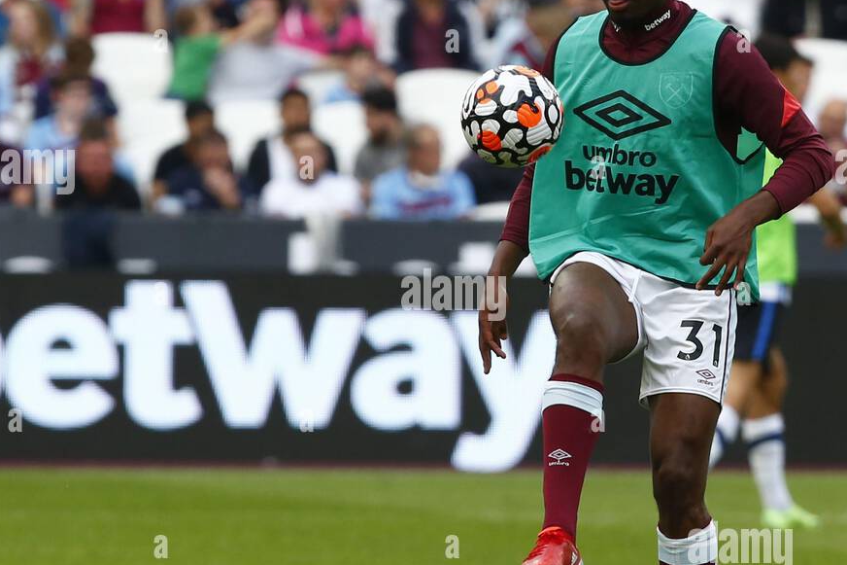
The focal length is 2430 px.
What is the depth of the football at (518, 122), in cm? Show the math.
Edge pixels: (460, 116), (563, 116)
Real span ~ 29.9 cm
Span in pixels = 563 - 460 = 103 px
Depth = focal length * real span / span in pixels = 2430 * 29.9 / 103 = 705.4 cm
